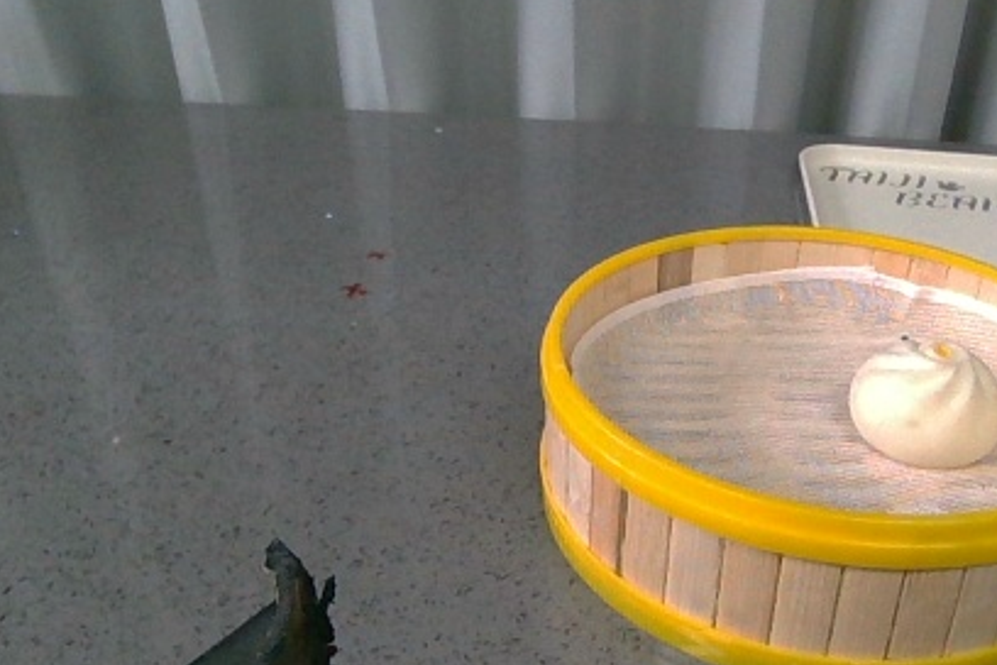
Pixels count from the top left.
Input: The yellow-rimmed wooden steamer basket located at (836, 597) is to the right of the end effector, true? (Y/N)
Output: Y
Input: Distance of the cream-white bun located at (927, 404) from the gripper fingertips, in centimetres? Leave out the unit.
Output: 26.4
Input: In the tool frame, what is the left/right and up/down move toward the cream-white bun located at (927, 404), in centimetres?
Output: 9.4 to the right, 10.0 down
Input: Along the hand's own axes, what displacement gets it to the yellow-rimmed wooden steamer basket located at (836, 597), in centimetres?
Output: 4.8 to the right, 11.5 down, 13.8 forward
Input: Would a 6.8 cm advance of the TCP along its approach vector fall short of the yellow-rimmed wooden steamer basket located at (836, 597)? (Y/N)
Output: Y
